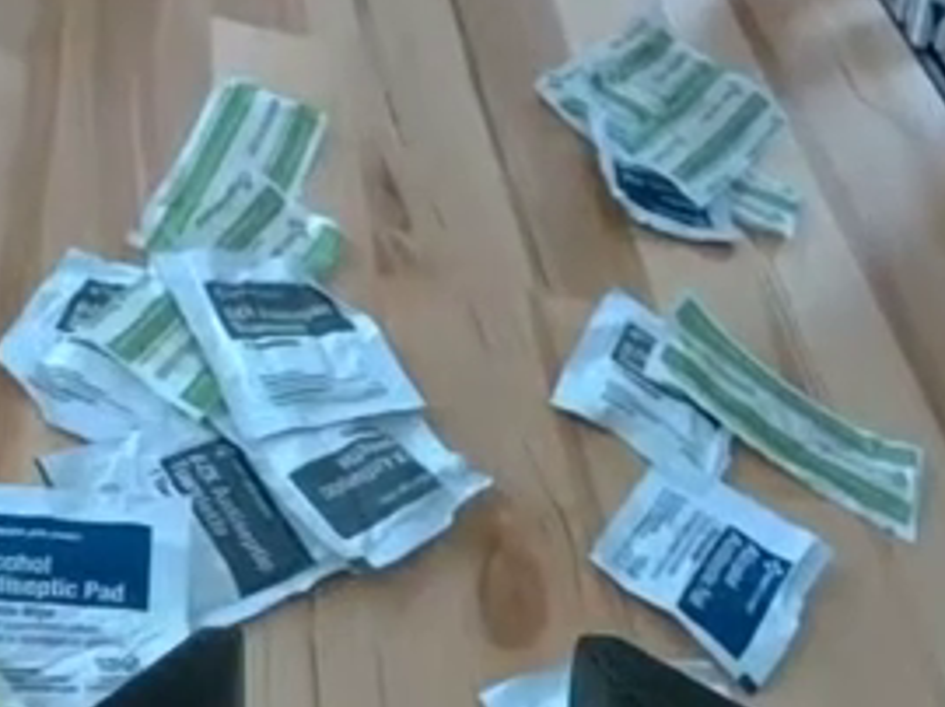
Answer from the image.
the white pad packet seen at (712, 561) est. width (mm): 50
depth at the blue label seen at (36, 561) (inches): 9
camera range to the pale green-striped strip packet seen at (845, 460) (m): 0.32
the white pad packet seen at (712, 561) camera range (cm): 28
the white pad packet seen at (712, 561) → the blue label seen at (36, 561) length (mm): 161
